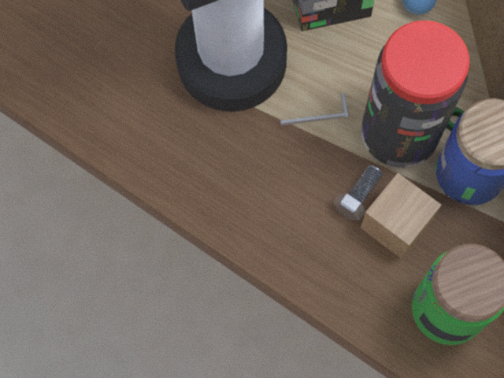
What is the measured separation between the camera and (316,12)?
86.1 cm

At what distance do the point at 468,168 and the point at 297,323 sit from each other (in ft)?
2.473

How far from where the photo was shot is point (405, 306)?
2.641 ft

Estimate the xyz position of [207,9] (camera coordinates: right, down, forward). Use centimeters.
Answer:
(-3.5, -14.0, 73.4)

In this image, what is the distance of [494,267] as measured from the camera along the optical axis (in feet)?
2.315

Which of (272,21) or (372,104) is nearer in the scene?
(372,104)

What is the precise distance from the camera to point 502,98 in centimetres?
82.8

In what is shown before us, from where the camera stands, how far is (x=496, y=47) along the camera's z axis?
825 millimetres

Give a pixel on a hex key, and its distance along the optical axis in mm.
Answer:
(321, 117), 857 mm

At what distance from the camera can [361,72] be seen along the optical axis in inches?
34.50

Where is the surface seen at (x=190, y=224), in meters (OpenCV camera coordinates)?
(-0.054, 0.032, 0.831)

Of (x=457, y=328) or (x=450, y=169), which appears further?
(x=450, y=169)

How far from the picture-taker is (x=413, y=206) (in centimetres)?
78.7

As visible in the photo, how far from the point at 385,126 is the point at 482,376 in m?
0.224

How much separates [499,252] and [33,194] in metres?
0.927

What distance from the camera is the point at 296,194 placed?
83.9cm

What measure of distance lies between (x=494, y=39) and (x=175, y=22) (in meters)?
0.297

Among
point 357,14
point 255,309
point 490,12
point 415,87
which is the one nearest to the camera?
point 415,87
